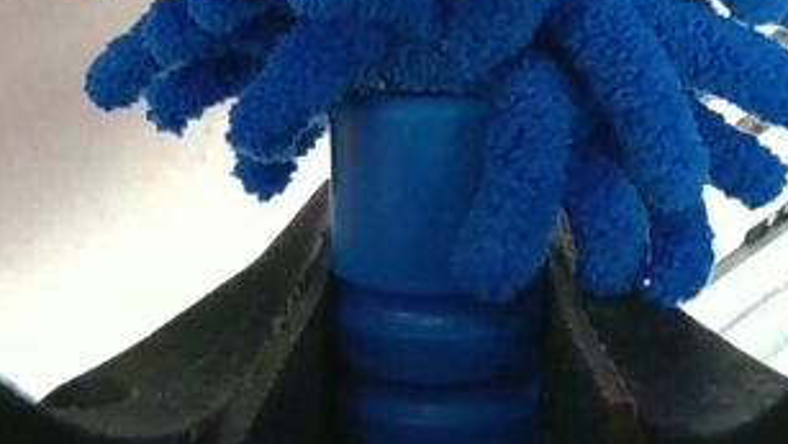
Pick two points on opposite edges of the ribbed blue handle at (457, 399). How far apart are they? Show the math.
Actual size ≈ 2.1 cm
Edge pixels: (342, 399), (540, 399)
Size in pixels = 540 − 342 = 198 px
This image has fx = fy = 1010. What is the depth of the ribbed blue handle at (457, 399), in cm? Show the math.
Depth = focal length × actual size / size in pixels = 1010 × 2.1 / 198 = 10.7 cm
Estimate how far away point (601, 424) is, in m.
0.07
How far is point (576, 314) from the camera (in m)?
0.10
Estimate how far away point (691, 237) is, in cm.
10.8
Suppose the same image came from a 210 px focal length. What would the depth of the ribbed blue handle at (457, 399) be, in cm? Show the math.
Depth = focal length × actual size / size in pixels = 210 × 2.1 / 198 = 2.2 cm
